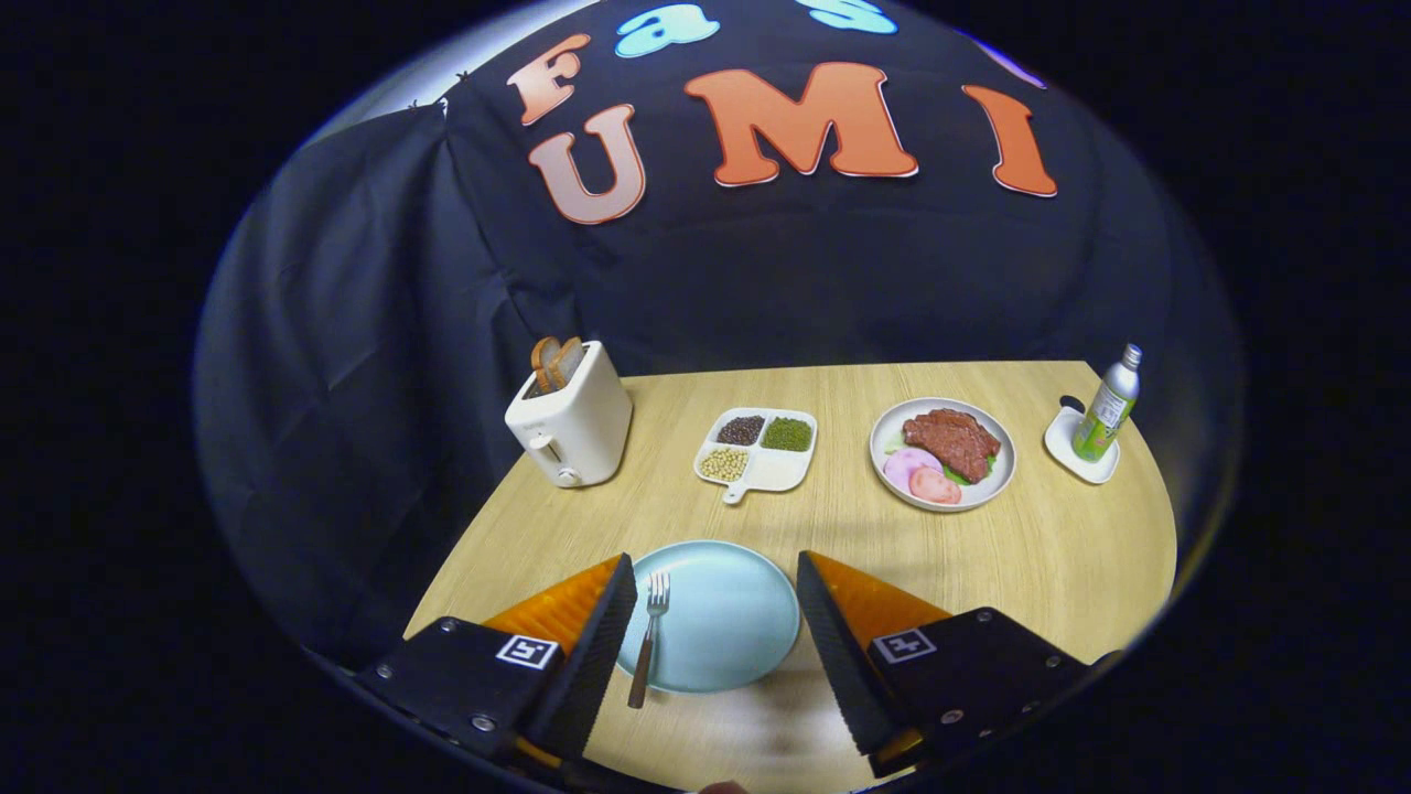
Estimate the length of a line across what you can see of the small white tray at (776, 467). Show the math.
True size ≈ 16.6 cm
Edge pixels: (697, 452), (811, 460)
Size in the image = √((811 - 697)² + (460 - 452)²) = 114 px
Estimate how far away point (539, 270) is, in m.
0.768
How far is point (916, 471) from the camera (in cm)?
39.1
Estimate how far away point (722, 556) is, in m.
0.372
